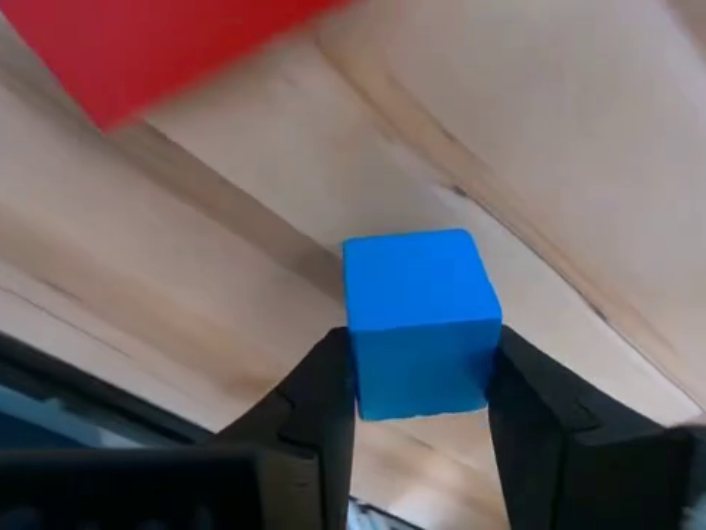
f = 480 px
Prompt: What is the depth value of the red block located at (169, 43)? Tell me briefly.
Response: Around 3.4 inches.

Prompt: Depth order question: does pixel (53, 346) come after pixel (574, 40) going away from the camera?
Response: yes

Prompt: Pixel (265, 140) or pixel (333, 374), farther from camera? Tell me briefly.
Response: The more distant is pixel (265, 140).

